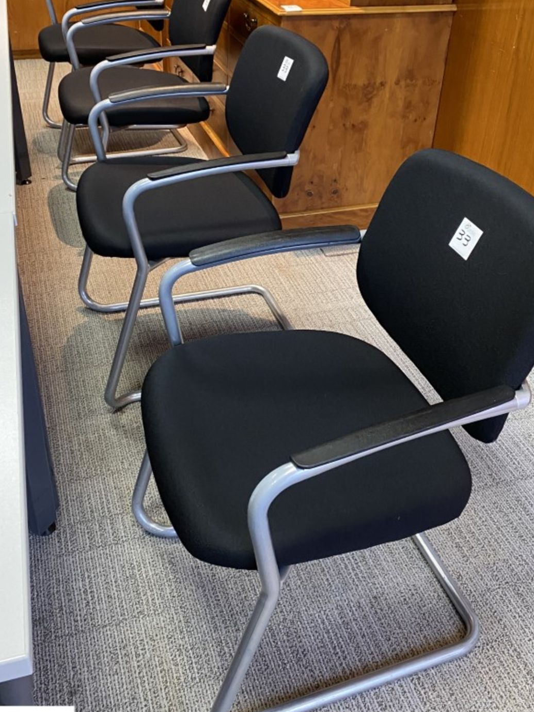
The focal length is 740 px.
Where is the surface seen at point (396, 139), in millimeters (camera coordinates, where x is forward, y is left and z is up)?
(2606, -466, 776)

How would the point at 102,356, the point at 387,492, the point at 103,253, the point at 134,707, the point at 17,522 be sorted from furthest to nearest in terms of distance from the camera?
1. the point at 102,356
2. the point at 103,253
3. the point at 134,707
4. the point at 387,492
5. the point at 17,522

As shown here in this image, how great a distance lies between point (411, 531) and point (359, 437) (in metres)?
0.26

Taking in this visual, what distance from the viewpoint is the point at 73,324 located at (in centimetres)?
221

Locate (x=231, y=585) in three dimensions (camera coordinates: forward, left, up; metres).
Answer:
(1.52, 0.07, -0.45)

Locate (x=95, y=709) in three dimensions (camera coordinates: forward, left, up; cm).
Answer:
(132, 29, -60)

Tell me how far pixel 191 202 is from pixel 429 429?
1065 millimetres

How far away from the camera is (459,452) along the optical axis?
3.91 ft

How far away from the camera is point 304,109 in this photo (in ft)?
5.29

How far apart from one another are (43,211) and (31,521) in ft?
5.12

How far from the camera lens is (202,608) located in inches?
58.2

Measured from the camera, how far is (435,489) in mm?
1109

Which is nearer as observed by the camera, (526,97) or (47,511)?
(47,511)

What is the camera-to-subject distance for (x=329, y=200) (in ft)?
8.67

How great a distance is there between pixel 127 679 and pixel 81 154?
2.39 metres

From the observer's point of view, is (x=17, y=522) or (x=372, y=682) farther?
(x=372, y=682)

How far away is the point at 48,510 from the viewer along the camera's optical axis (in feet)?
5.11

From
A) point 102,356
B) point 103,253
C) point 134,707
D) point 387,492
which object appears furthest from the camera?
point 102,356

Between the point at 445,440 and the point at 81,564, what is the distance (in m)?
0.80

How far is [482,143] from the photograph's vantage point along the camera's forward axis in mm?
2387

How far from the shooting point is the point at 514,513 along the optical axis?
1694 millimetres

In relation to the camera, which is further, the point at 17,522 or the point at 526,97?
the point at 526,97

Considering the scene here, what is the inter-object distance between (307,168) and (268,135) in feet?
2.59
